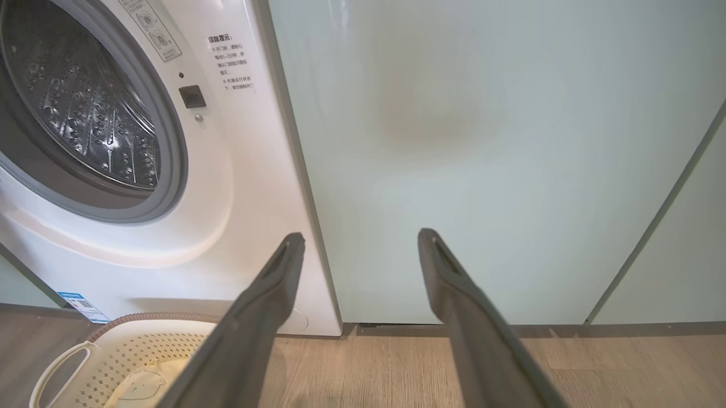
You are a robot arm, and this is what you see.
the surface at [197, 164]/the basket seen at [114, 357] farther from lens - The basket seen at [114, 357]
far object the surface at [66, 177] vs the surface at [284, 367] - The surface at [284, 367]
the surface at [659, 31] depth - 214 mm
